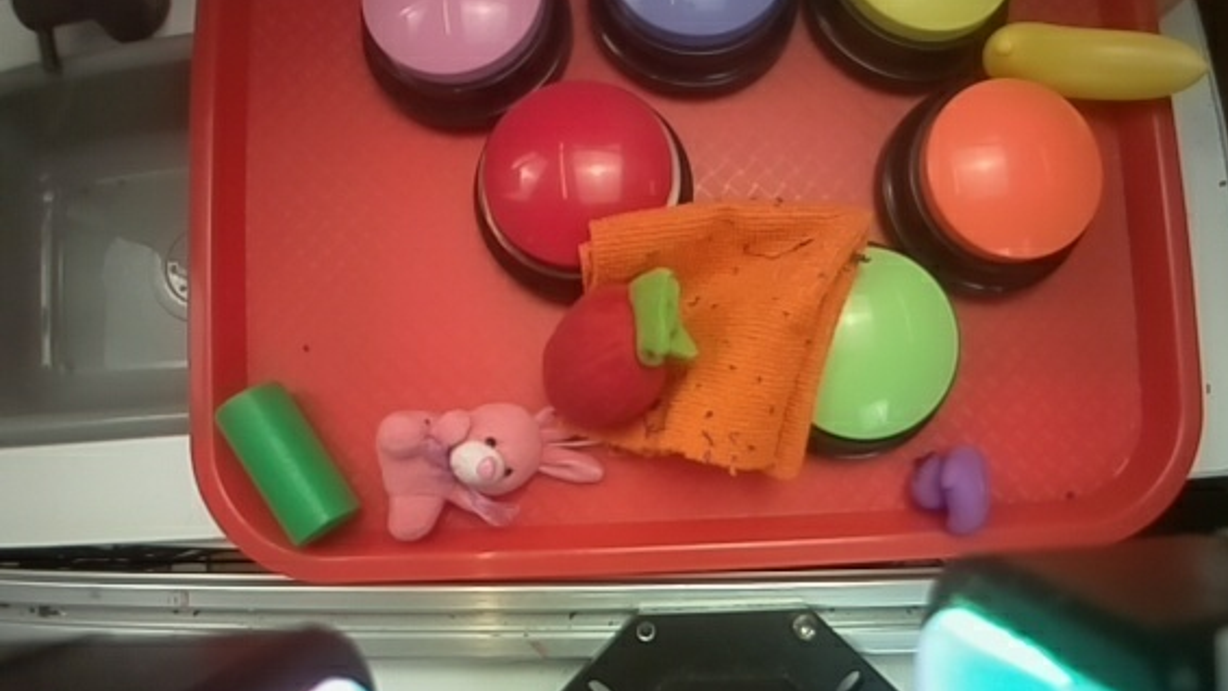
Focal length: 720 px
Question: For this photo, is the red tray at (x=281, y=209) or the red button at (x=574, y=168) closer to the camera?
Answer: the red button

Question: How wide does the hand have to open to take the yellow banana at (x=1096, y=59)?
Answer: 2.7 cm

